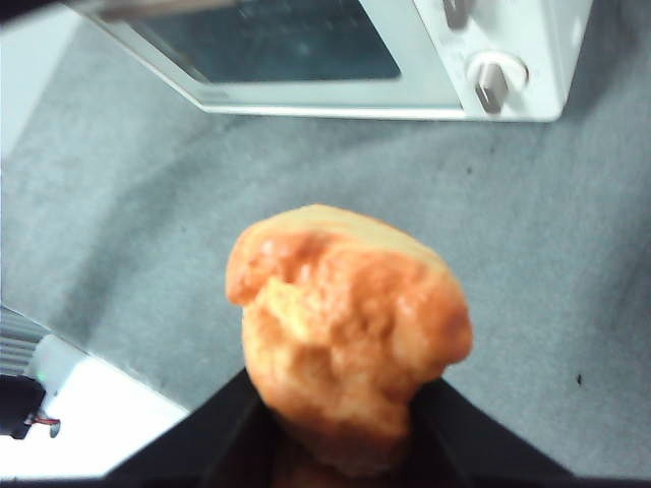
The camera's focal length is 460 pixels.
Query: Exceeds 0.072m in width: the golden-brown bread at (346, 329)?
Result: no
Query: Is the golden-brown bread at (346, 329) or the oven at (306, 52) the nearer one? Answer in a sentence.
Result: In the depth comparison of the golden-brown bread at (346, 329) and the oven at (306, 52), the closer one is the golden-brown bread.
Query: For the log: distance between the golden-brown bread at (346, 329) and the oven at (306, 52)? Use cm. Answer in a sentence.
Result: The 3D distance between the golden-brown bread at (346, 329) and the oven at (306, 52) comes to 30cm.
